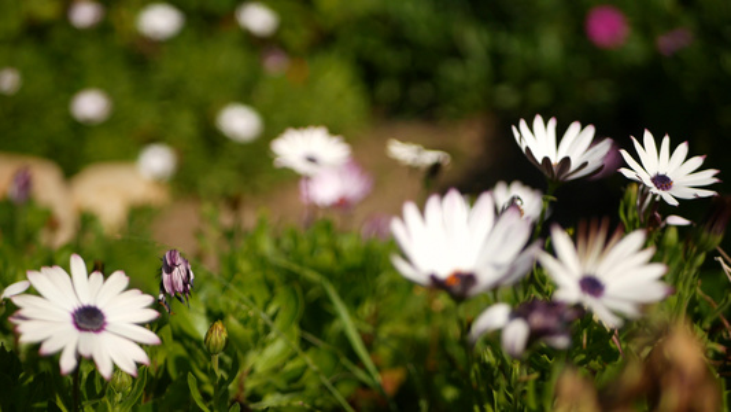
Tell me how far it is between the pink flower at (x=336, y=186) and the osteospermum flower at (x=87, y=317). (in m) 0.400
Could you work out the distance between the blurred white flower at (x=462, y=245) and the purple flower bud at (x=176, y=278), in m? 0.133
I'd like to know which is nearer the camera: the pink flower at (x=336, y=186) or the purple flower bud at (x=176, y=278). purple flower bud
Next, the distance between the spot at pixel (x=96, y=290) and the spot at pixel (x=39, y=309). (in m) 0.029
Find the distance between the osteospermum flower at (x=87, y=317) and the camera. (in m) 0.448
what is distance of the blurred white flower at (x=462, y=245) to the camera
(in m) 0.450
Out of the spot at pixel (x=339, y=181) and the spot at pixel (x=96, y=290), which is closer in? spot at pixel (x=96, y=290)
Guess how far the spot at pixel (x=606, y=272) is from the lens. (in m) 0.422
